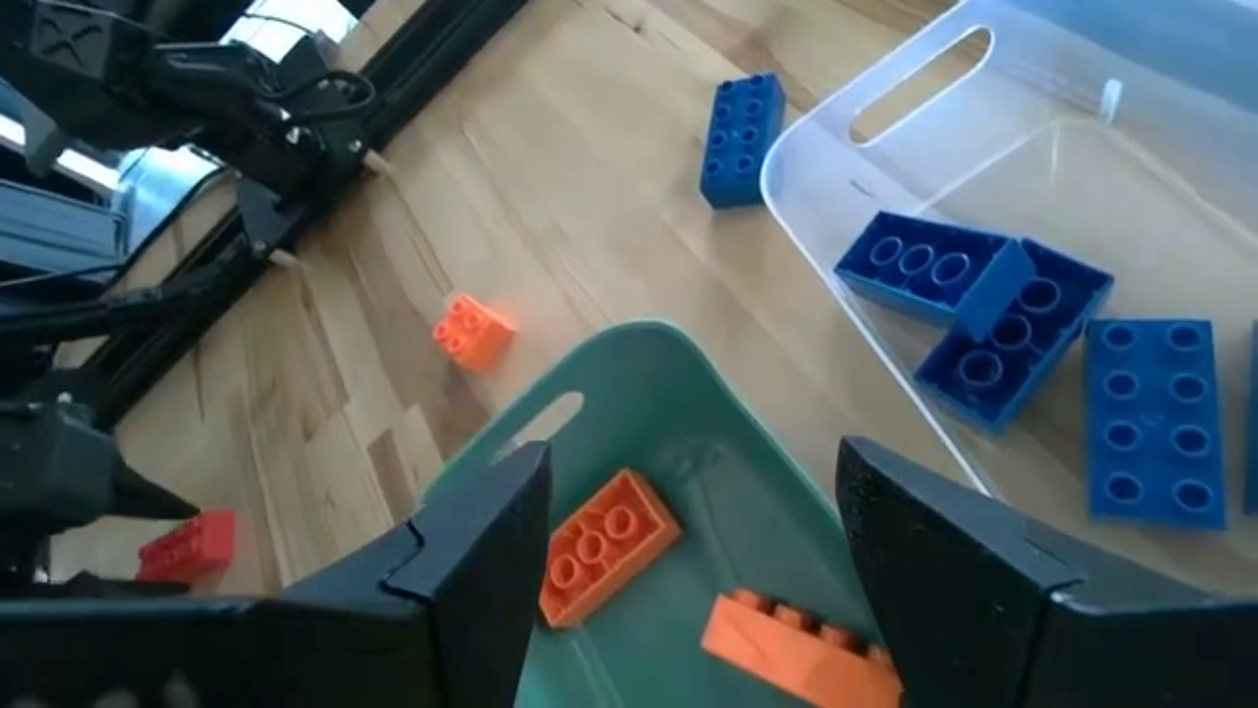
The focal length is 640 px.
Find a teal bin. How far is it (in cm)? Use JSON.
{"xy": [661, 421], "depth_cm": 27.5}
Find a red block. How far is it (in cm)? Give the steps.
Position in the image: (193, 549)
Opposite edges: (177, 527), (198, 576)
Apparent span = √((198 - 177)² + (576 - 527)²) = 53 px
Physical span ≈ 3.4 cm
Distance from the camera = focal length · physical span / apparent span = 640 · 3.4 / 53 = 41.1 cm
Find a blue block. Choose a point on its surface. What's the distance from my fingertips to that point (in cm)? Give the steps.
Where the fingertips would meet: pixel (701, 465), depth ≈ 10.9 cm
Blue block: pixel (1150, 382), depth ≈ 19.9 cm
Forward = object depth - fingertip depth = 19.9 - 10.9 = 9.0 cm
Right of the fingertips ≈ 15.1 cm
Down from the fingertips ≈ -1.0 cm
Distance = √(forward² + right² + down²) = √(9.0² + 15.1² + (-1.0)²) = 17.6 cm
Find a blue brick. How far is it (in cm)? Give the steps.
Position in the image: (985, 374)
Opposite edges: (952, 410), (1073, 260)
Apparent span = √((1073 - 952)² + (410 - 260)²) = 193 px
Physical span ≈ 6.6 cm
Distance from the camera = focal length · physical span / apparent span = 640 · 6.6 / 193 = 21.9 cm
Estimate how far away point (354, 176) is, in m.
0.48
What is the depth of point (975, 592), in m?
0.07
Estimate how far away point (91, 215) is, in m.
2.66
